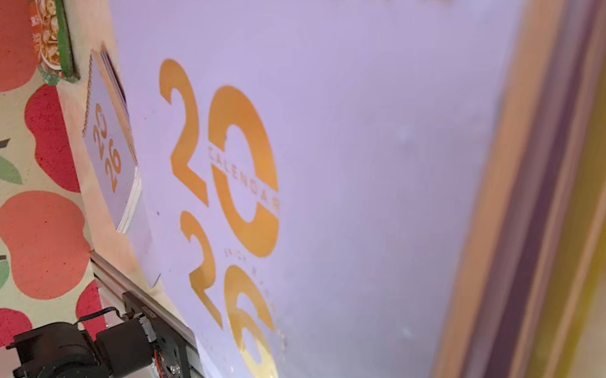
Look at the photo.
How far off is pixel (248, 296) from whoever took this picture?
11.9 cm
What depth would a depth sensor at the camera report for pixel (101, 275)?
72.1 cm
pixel (28, 306) further than 150 cm from cam
nope
